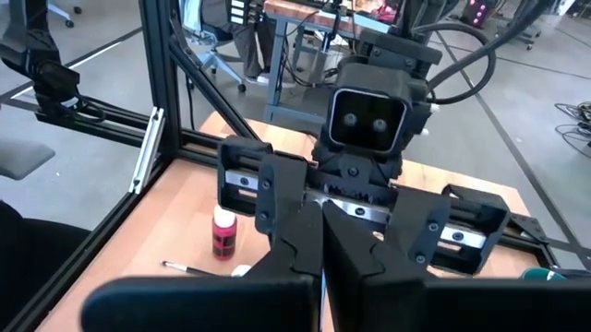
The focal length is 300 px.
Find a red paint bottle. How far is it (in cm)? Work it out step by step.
Position in the image: (224, 227)
Edge pixels: (212, 232), (236, 232)
Size in the image = 236 - 212 = 24 px
True size ≈ 3.2 cm
Distance from the camera = focal length * true size / size in the image = 300 * 3.2 / 24 = 40.0 cm
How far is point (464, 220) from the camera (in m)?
0.184
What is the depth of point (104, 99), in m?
2.060
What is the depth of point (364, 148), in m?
0.196
